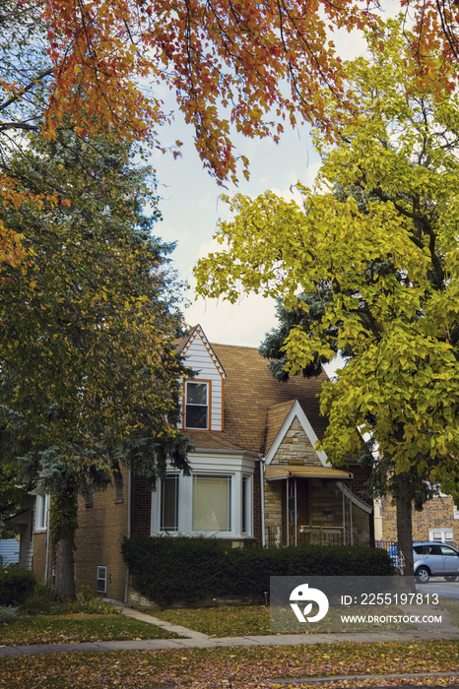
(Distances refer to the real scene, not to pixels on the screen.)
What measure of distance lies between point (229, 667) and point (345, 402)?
16.2ft

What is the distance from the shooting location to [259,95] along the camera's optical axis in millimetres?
6840

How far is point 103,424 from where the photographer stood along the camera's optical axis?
468 inches

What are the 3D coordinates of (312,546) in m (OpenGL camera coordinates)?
(2.30, -5.59, -19.31)

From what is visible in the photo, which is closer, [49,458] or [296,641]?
[296,641]

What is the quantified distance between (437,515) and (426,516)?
2.25 ft

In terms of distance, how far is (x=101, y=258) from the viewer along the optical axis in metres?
11.1

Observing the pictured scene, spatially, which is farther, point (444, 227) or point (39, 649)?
point (444, 227)

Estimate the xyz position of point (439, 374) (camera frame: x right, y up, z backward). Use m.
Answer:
(3.51, -0.50, -11.69)

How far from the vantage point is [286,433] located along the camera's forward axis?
22.2 metres

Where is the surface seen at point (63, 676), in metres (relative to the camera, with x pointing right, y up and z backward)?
(-2.13, -4.26, -8.98)

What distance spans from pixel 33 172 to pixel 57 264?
2.17 metres

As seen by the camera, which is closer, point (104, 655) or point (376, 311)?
point (104, 655)

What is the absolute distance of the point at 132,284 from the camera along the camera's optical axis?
12164 millimetres

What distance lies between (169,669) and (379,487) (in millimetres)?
12104

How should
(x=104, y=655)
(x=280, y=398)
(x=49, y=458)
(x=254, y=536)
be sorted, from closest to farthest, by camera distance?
(x=104, y=655)
(x=49, y=458)
(x=254, y=536)
(x=280, y=398)

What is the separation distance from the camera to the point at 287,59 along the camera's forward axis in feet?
22.0

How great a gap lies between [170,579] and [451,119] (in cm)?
1276

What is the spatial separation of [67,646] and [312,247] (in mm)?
8330

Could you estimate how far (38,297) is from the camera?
9688mm

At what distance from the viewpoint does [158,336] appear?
43.7 feet

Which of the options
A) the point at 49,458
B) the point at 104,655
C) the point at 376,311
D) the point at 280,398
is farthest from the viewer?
the point at 280,398

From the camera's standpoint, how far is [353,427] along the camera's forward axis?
13.3m
